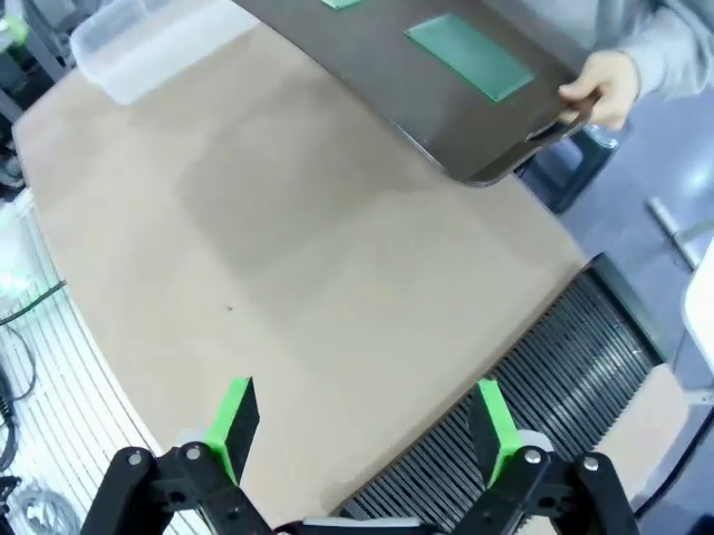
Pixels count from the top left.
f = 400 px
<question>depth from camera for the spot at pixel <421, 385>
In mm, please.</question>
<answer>around 458 millimetres</answer>
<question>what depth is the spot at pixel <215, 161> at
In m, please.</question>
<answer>around 0.526 metres</answer>
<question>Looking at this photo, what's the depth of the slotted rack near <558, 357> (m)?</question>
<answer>around 0.447 metres</answer>
